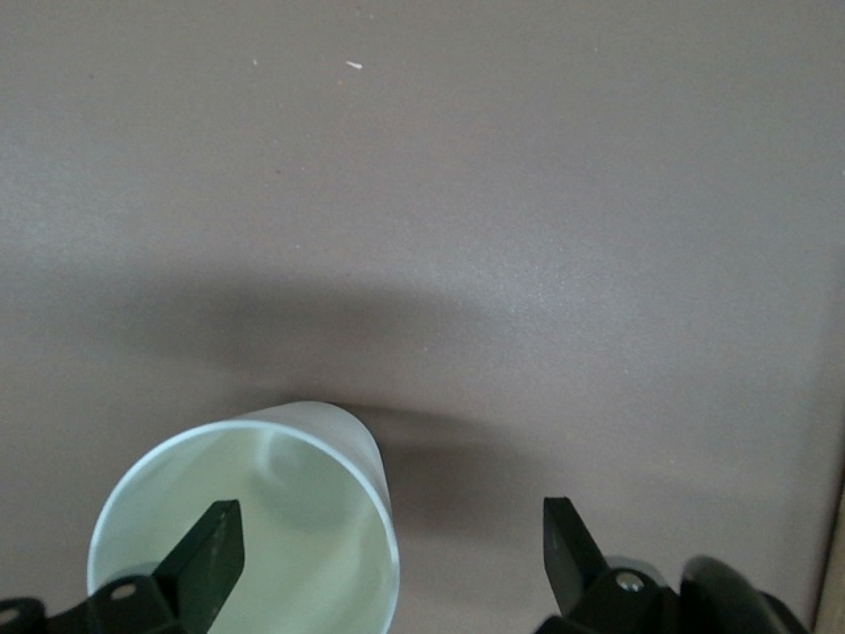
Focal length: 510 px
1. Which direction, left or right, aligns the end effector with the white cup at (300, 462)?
left
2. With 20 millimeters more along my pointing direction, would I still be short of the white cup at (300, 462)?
yes
